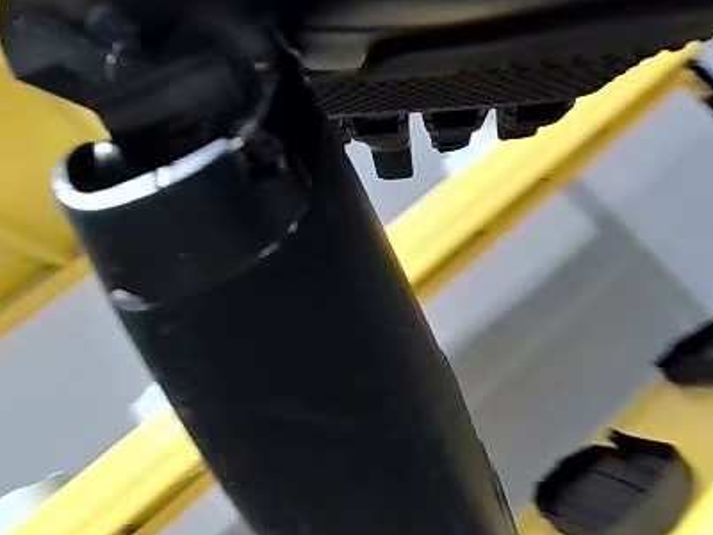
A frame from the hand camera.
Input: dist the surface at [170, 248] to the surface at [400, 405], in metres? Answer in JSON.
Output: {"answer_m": 0.033}
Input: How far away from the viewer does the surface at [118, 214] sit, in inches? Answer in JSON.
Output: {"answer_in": 2.2}
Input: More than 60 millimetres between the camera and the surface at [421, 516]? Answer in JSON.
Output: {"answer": true}
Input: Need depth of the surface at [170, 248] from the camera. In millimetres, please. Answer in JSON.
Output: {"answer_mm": 57}
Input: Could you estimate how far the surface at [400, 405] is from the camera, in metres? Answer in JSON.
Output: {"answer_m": 0.068}
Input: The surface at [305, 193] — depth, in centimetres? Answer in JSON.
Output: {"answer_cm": 5.9}
